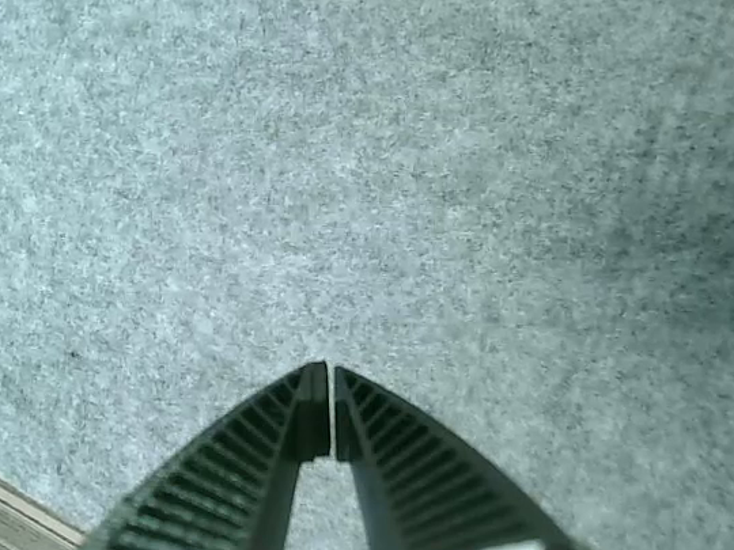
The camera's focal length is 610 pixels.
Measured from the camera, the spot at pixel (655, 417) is 21.4 centimeters away.
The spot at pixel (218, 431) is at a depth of 11.0 centimeters.
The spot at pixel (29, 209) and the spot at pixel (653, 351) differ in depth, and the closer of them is the spot at pixel (653, 351).
